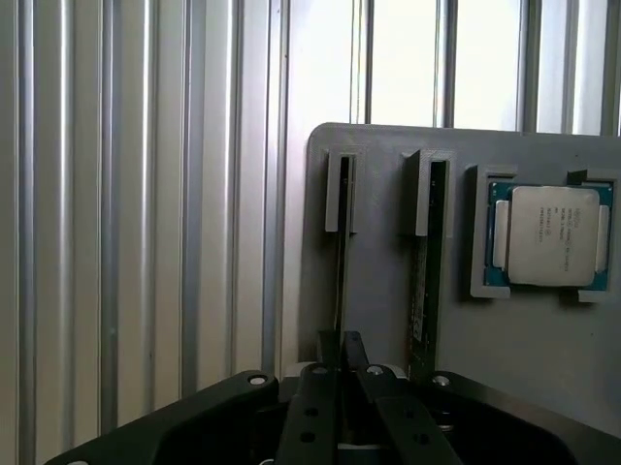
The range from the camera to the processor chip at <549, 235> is 6.4in.
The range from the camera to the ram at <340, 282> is 6.9in.
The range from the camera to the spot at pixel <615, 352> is 7.0in.
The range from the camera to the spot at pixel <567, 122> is 7.2in.
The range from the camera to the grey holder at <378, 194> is 6.9in.
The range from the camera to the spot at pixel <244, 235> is 7.3in.
